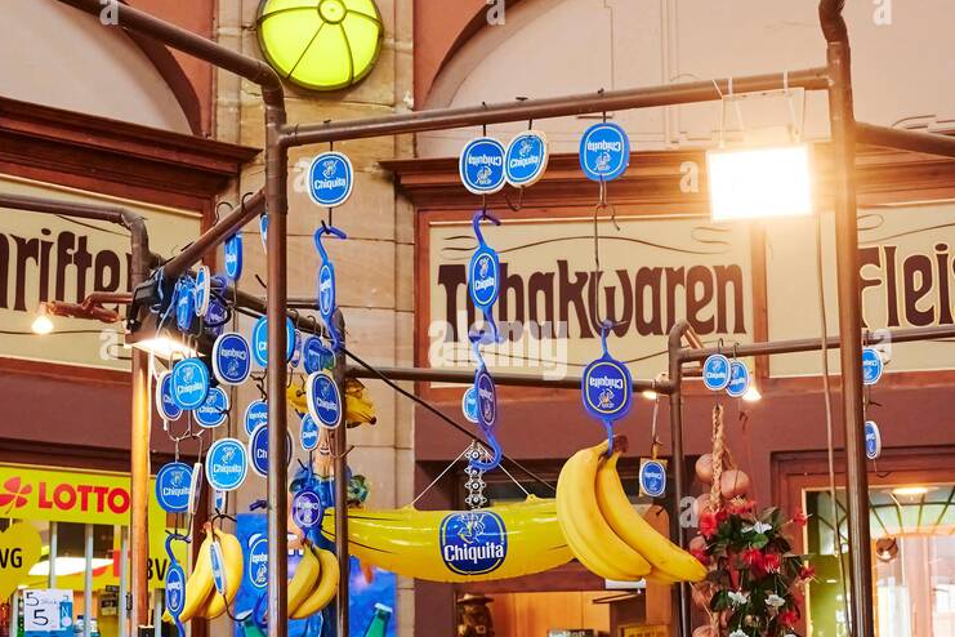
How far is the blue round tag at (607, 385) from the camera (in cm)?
608.6
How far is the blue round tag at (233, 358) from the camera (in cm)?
556.6
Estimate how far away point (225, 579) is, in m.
6.129
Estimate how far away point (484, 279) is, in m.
5.863
